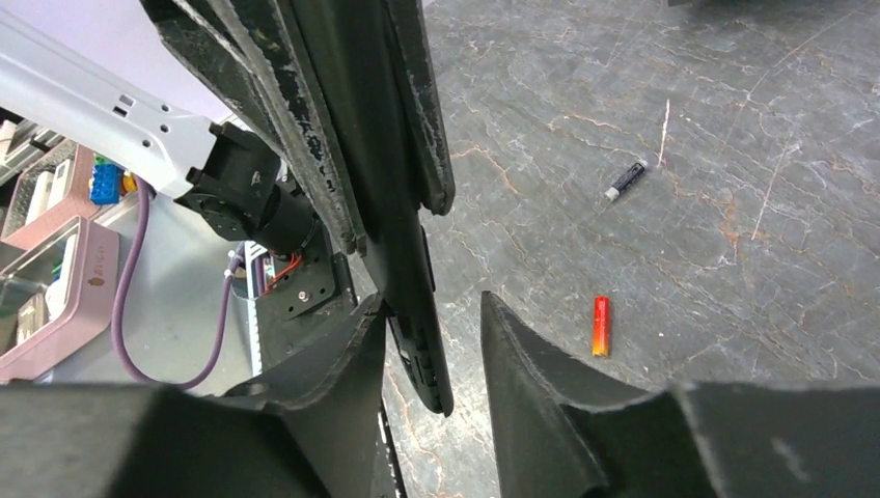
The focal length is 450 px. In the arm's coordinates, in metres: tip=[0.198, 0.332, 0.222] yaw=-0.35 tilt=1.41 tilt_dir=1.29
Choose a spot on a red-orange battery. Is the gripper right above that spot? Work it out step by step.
Red-orange battery: pixel (603, 305)
Where the gripper would land: (433, 301)
Gap right in the picture ≈ 0.046 m
Gap up in the picture ≈ 0.067 m
Picture right, in the arm's axes = (cos(yaw), sin(yaw)) = (cos(-0.35), sin(-0.35)) = (0.939, -0.343)
Picture up, in the arm's axes = (-sin(yaw), cos(yaw)) = (0.343, 0.939)
Move = gap right × picture right + gap up × picture up = 0.046 × (0.939, -0.343) + 0.067 × (0.343, 0.939) = (0.066, 0.047) m
Goal = tip + move = (0.198, 0.332) + (0.066, 0.047) = (0.264, 0.379) m
Distance to move = √(0.066² + 0.047²) = 0.081 m
Lined up (within 0.02 m)? 0.081 ≥ 0.02, so no
